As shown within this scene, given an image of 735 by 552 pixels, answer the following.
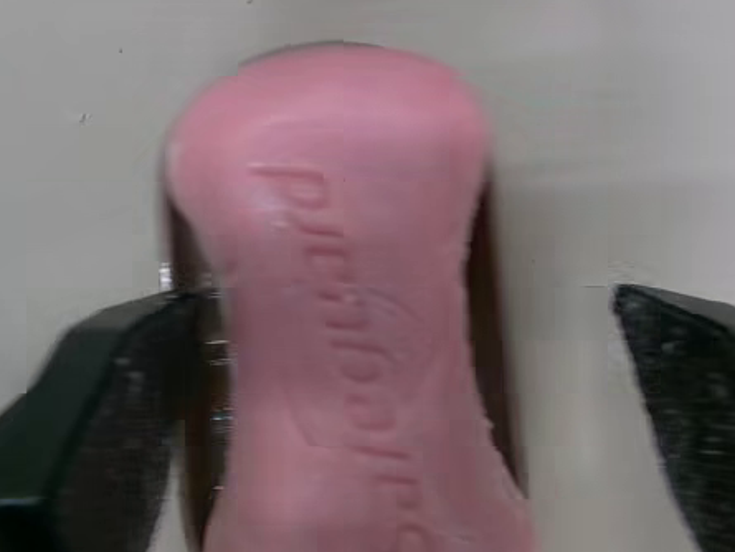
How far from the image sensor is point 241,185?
0.088 m

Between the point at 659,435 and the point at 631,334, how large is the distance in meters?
0.015

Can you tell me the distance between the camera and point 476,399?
0.091 m

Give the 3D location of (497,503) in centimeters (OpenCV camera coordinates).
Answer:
(1.7, 3.0, 8.8)

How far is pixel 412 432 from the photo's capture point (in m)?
0.083

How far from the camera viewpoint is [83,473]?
0.200 feet

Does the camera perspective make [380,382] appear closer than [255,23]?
Yes

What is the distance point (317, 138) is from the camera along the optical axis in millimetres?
88

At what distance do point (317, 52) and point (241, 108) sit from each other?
1.7 centimetres

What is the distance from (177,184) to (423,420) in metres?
0.050

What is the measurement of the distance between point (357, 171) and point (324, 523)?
4.6 cm

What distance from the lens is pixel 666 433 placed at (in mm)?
88

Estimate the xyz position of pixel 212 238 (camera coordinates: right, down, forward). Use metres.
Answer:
(-0.022, -0.005, 0.089)

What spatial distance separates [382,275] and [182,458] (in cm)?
4.6

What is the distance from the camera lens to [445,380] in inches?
3.39

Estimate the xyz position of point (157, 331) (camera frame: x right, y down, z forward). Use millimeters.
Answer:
(-28, 7, 85)

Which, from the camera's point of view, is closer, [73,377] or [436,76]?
[73,377]

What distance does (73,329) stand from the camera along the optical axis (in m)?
0.077

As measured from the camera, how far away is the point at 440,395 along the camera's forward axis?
0.085 meters
